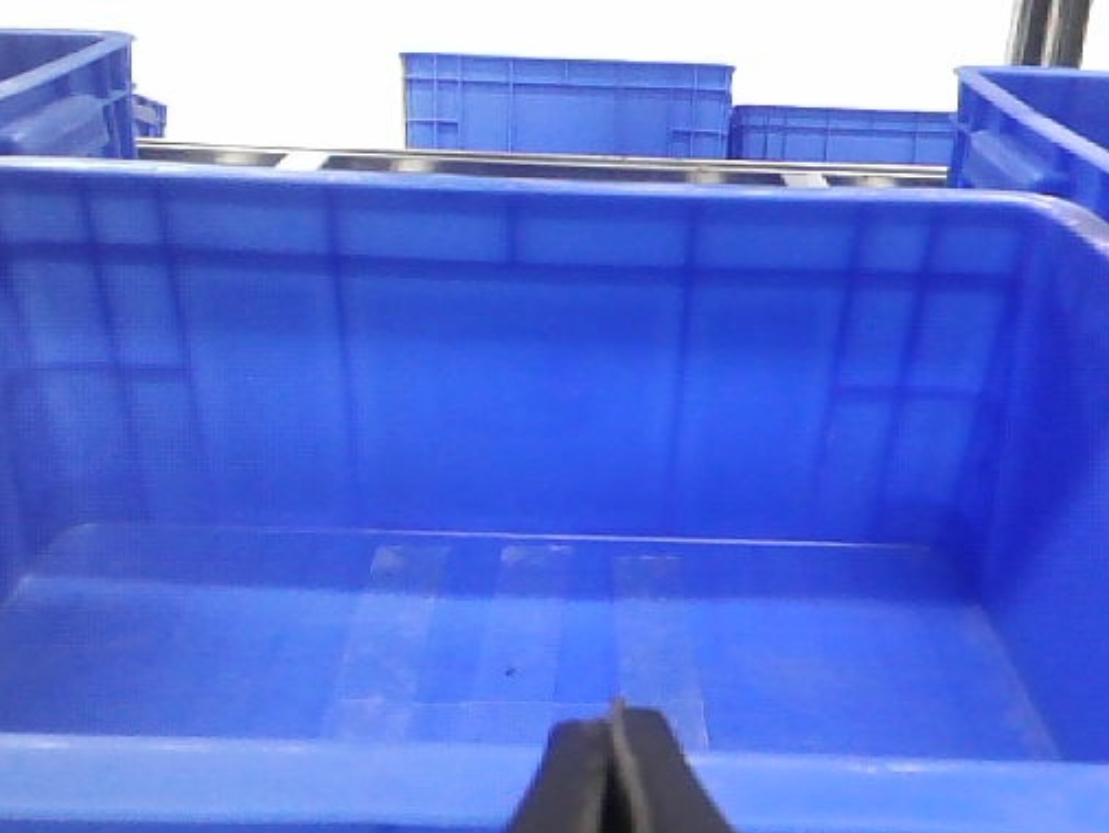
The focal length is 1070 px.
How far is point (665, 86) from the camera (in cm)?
112.0
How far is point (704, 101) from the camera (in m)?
1.126
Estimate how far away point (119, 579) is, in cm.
42.7
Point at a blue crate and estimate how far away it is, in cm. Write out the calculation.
Location: (492, 104)
Edge pixels: (407, 100), (729, 113)
Size in the image = sqrt((729 - 407)^2 + (113 - 100)^2) = 322 px
Actual size: about 33.8 cm
Distance from the camera = focal length * actual size / size in the image = 1070 * 33.8 / 322 = 112.3 cm
